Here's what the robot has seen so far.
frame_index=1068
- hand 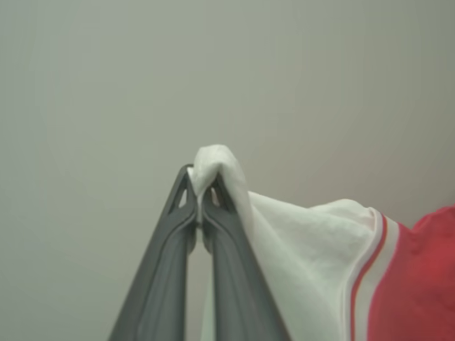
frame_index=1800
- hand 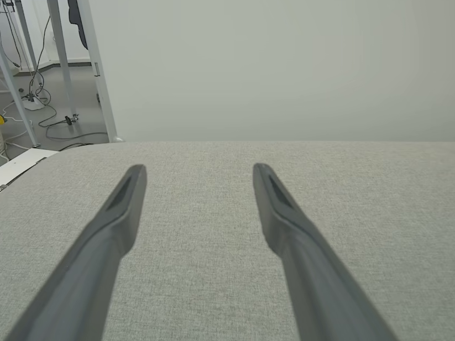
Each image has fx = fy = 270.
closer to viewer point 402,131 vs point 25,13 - point 402,131
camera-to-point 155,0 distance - 54.1 centimeters
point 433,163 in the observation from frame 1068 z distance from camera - 31.3 centimeters
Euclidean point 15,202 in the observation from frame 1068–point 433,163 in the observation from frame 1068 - 45.7 centimeters
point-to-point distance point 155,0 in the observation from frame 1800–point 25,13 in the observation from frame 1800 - 237.6 centimeters
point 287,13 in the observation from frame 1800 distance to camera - 54.8 centimeters
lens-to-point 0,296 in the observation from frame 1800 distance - 21.8 centimeters
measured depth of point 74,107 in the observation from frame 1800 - 149.3 centimeters
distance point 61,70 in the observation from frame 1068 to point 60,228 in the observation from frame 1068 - 17.6 centimeters
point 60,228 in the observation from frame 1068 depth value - 27.3 centimeters
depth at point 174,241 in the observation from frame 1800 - 27.5 centimeters
